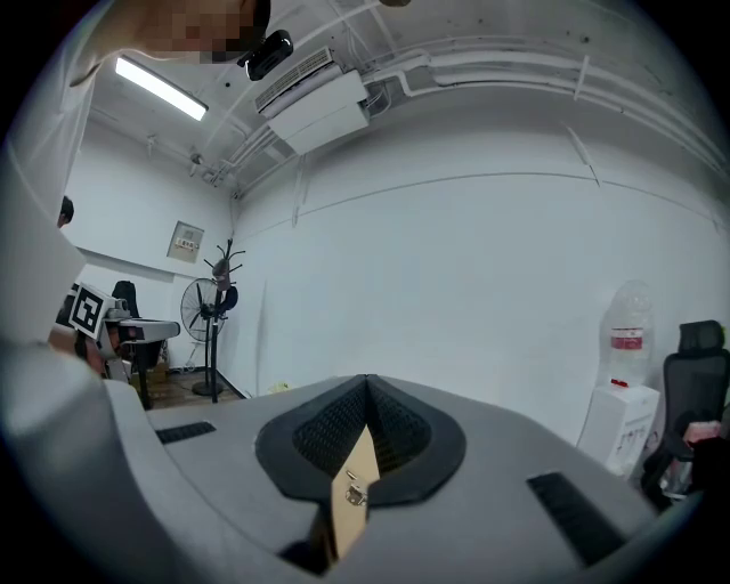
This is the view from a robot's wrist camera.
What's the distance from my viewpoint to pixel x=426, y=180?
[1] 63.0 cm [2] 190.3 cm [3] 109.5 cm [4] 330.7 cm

3

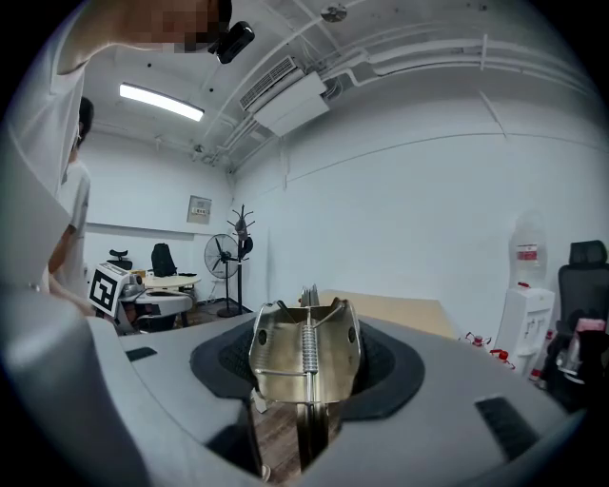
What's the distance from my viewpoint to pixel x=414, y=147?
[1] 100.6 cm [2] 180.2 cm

1

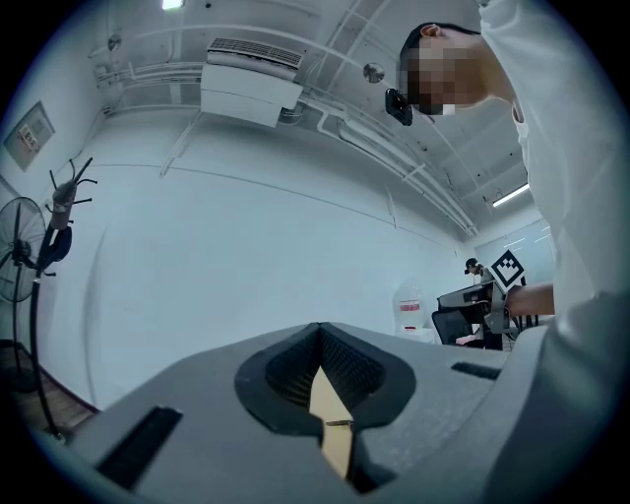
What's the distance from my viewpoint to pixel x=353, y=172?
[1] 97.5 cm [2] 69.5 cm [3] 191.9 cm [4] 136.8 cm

3

